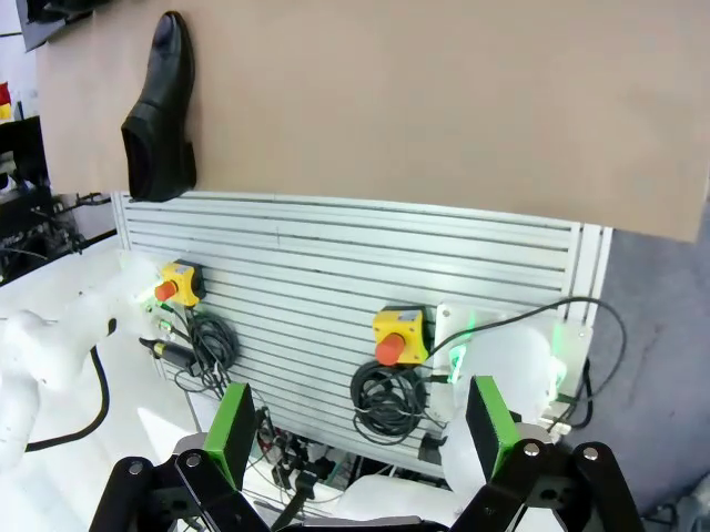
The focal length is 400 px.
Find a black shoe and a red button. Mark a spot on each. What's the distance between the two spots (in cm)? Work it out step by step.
Black shoe: pixel (161, 157), depth ≈ 46.2 cm
Red button: pixel (388, 351), depth ≈ 56.9 cm
Gap in the image plane ≈ 39.7 cm
Depth gap = 56.9 - 46.2 = 10.7 cm
Total distance = sqrt(gap in the image plane^2 + depth gap^2) = sqrt(39.7^2 + 10.7^2) = 41.1 cm
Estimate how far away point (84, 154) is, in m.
0.650
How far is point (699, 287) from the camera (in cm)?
100.4
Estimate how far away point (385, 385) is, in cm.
70.5
